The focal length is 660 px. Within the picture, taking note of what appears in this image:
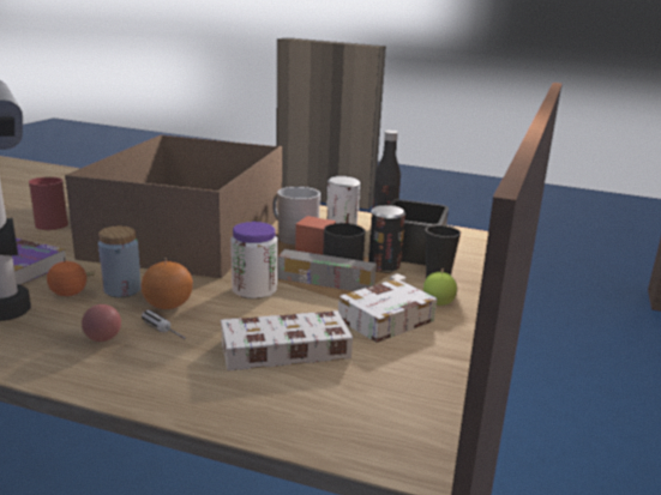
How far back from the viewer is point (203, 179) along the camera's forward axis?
163.5cm

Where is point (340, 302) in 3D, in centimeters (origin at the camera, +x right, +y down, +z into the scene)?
(1.7, 9.3, 110.6)

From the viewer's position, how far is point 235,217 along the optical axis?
1.303 metres

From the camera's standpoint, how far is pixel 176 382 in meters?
0.925

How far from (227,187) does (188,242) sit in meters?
0.126

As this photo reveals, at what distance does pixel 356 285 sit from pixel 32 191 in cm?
73.5

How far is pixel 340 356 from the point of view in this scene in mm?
995

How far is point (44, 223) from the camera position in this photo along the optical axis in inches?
57.47

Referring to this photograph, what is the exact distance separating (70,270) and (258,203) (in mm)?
432

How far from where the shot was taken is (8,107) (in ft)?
2.357

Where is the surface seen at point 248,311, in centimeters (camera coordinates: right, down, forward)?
(-13.9, 11.0, 114.0)

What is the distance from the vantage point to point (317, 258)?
125.2 centimetres

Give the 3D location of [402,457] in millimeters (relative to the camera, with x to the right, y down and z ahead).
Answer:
(87, 254, 788)

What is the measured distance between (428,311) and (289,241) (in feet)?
1.439

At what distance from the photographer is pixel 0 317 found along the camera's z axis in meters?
1.067

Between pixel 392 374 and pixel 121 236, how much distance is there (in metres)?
0.514

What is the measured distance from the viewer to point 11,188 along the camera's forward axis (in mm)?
1737
